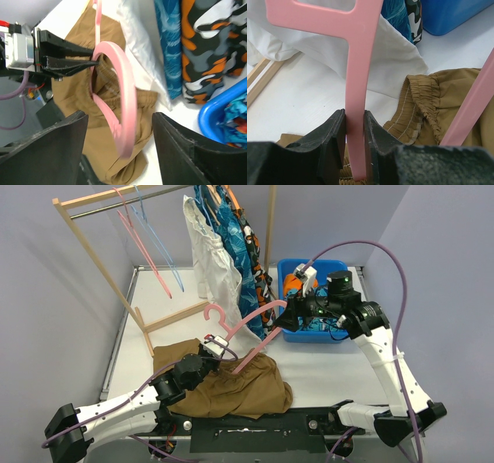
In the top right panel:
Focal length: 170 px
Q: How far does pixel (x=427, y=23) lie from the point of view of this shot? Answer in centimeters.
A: 34.8 centimeters
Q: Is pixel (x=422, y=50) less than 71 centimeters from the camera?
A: Yes
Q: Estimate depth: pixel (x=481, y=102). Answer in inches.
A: 5.2 inches
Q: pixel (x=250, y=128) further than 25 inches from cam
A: No
